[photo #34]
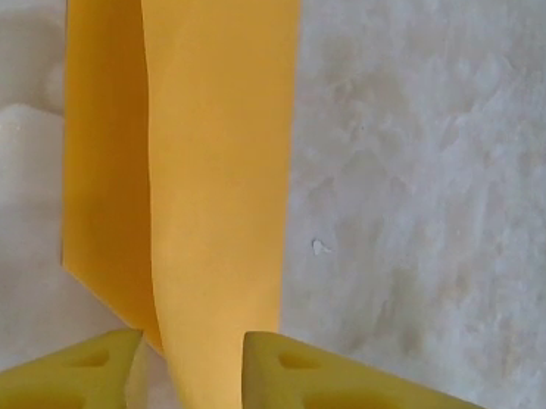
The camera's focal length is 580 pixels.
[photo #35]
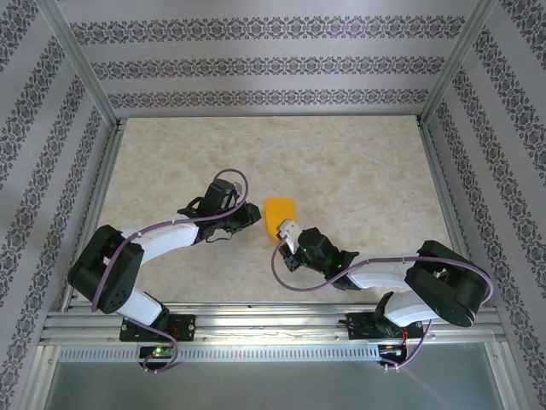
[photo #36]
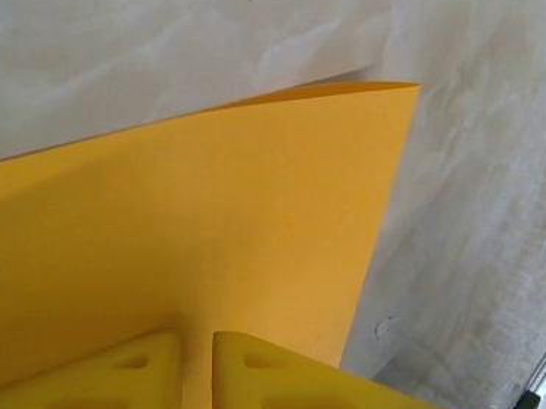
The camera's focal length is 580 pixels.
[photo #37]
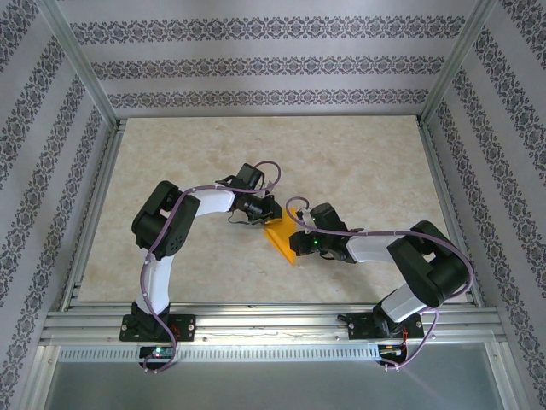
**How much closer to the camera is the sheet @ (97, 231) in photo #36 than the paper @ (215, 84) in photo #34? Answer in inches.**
4.3

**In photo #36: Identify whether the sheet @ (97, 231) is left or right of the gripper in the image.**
left

